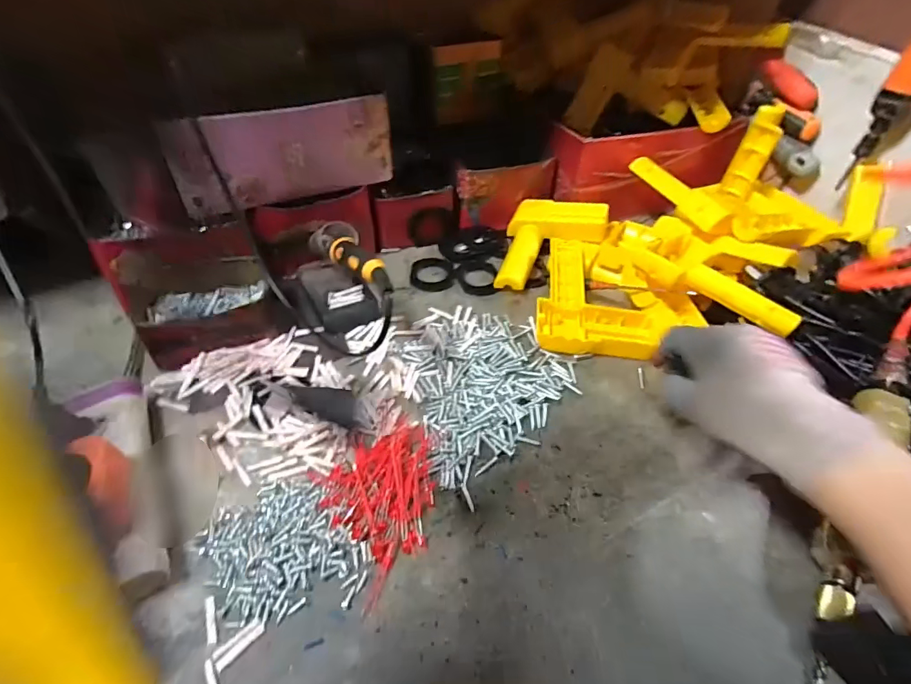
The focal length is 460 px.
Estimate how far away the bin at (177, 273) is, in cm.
43.5
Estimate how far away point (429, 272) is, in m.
0.531
